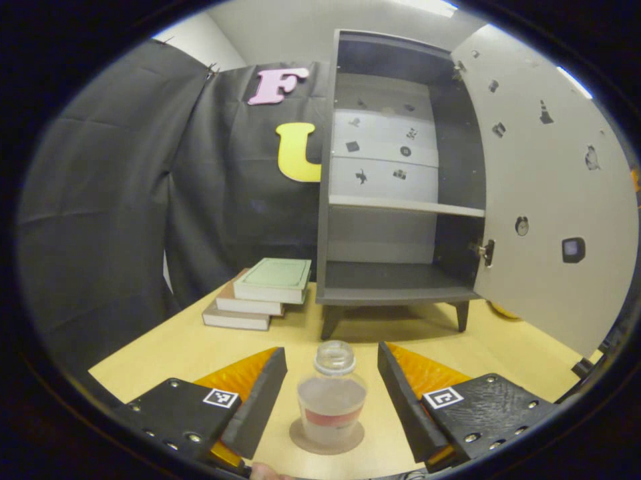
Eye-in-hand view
For the spot at (278, 232) and the spot at (429, 329), which is farther from the camera? The spot at (278, 232) is the farther one.
i need the depth for the spot at (343, 92) About 60 cm.
Find the depth of the spot at (306, 146). Its depth is about 80 cm.
distance camera the spot at (387, 313) That's 58 cm.
The spot at (415, 192): more than 100 cm from the lens or not? (yes/no) No
What's the depth of the spot at (265, 110) in this frame? That's 80 cm.
